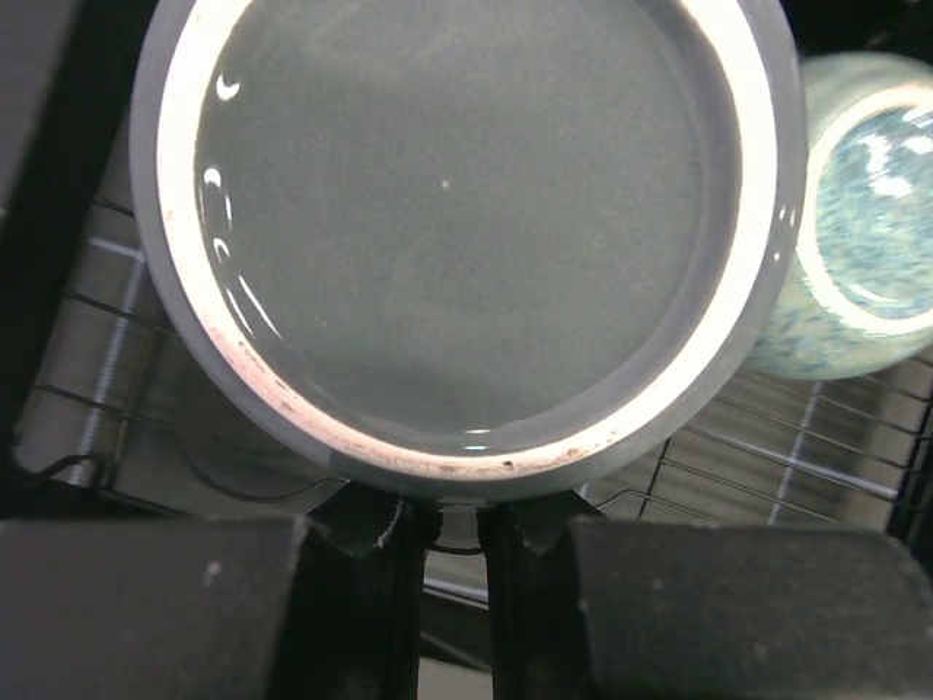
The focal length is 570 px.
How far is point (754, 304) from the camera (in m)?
0.07
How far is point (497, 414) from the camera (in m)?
0.08
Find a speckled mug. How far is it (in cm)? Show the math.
Pixel: (853, 312)
Opposite edges: (834, 378), (894, 57)
Span in the image = √((894 − 834)² + (378 − 57)²) = 327 px
Real span ≈ 9.9 cm
Distance from the camera = focal length × real span ÷ span in the image = 570 × 9.9 ÷ 327 = 17.3 cm
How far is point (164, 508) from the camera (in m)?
0.23
